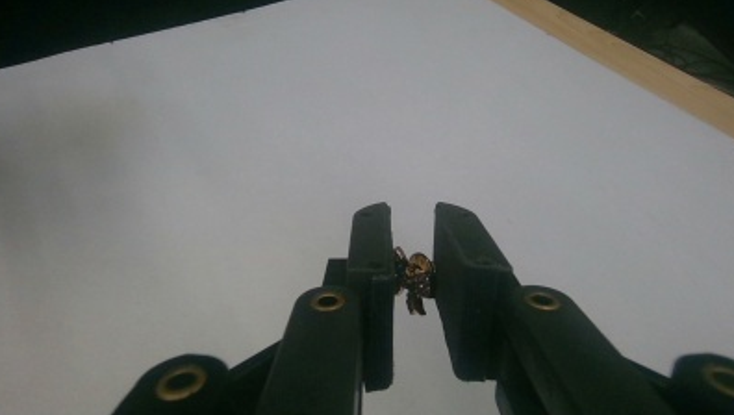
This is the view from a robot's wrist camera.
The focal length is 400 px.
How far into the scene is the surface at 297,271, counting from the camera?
0.235 metres
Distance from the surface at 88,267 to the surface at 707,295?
0.362 metres
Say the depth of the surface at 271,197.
0.270 metres
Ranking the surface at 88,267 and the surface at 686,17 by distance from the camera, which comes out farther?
The surface at 686,17
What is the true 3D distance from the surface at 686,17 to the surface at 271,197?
2.059 metres
